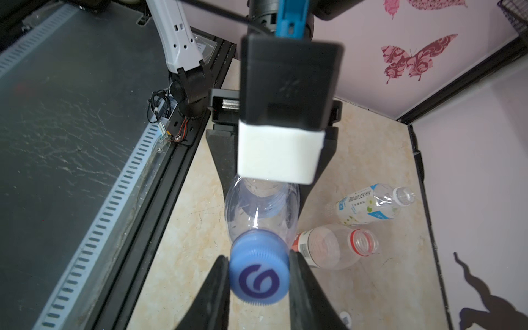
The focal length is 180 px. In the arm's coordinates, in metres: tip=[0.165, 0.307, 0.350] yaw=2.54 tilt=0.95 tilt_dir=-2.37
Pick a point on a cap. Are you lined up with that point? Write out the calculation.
Cap: pixel (259, 263)
Spot straight below the gripper: (258, 264)
Gap right in the picture ≈ -0.003 m
Gap up in the picture ≈ 0.001 m
Picture right, in the arm's axes = (cos(yaw), sin(yaw)) = (cos(2.54), sin(2.54)) = (-0.824, 0.566)
Picture up, in the arm's axes = (-sin(yaw), cos(yaw)) = (-0.566, -0.824)
Move = gap right × picture right + gap up × picture up = -0.003 × (-0.824, 0.566) + 0.001 × (-0.566, -0.824) = (0.002, -0.003) m
Goal = tip + move = (0.165, 0.307) + (0.002, -0.003) = (0.167, 0.304) m
Length of the move = √(0.002² + (-0.003)²) = 0.004 m
Lined up (within 0.02 m)? 0.004 < 0.02, so yes
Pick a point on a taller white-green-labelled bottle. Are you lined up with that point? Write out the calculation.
Taller white-green-labelled bottle: pixel (373, 204)
Spot straight below the gripper: (258, 264)
Gap right in the picture ≈ 0.262 m
Gap up in the picture ≈ 0.085 m
Picture right, in the arm's axes = (cos(yaw), sin(yaw)) = (cos(2.54), sin(2.54)) = (-0.824, 0.566)
Picture up, in the arm's axes = (-sin(yaw), cos(yaw)) = (-0.566, -0.824)
Move = gap right × picture right + gap up × picture up = 0.262 × (-0.824, 0.566) + 0.085 × (-0.566, -0.824) = (-0.264, 0.078) m
Goal = tip + move = (0.165, 0.307) + (-0.264, 0.078) = (-0.099, 0.385) m
Length of the move = √((-0.264)² + 0.078²) = 0.275 m
Lined up (within 0.02 m)? 0.275 ≥ 0.02, so no
